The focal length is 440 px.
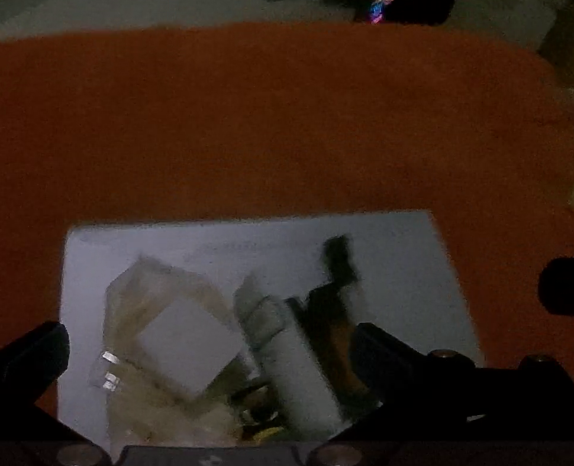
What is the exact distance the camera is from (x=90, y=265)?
14.26 inches

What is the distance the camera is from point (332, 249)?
422 millimetres

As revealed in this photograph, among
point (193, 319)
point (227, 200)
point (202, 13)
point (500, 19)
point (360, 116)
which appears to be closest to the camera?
point (193, 319)

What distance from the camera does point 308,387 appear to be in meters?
0.296

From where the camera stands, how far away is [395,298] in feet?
1.324

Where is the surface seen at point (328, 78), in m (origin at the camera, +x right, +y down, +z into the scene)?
(0.064, -0.216, 0.599)

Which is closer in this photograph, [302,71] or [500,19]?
[302,71]

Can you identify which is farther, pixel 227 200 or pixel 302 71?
pixel 302 71

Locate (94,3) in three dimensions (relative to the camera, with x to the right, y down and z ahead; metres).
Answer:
(-0.848, -1.067, 1.695)

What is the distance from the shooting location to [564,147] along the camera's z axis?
0.641m

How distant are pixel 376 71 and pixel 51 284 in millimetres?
537

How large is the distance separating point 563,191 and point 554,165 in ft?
0.170

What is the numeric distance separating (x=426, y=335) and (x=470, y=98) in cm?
43.7

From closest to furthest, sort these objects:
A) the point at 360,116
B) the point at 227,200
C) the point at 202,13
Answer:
1. the point at 227,200
2. the point at 360,116
3. the point at 202,13

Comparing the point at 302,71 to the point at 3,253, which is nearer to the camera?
the point at 3,253

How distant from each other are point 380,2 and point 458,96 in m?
0.776

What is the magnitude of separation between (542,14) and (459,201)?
2.267 ft

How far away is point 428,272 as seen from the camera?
43.0cm

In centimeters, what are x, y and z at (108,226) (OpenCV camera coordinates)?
(-16.7, -0.5, 39.1)

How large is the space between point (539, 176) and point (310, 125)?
0.361 metres

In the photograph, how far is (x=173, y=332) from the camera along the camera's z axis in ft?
0.968

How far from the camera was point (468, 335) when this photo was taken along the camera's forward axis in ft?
1.305

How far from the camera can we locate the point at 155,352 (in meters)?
0.282
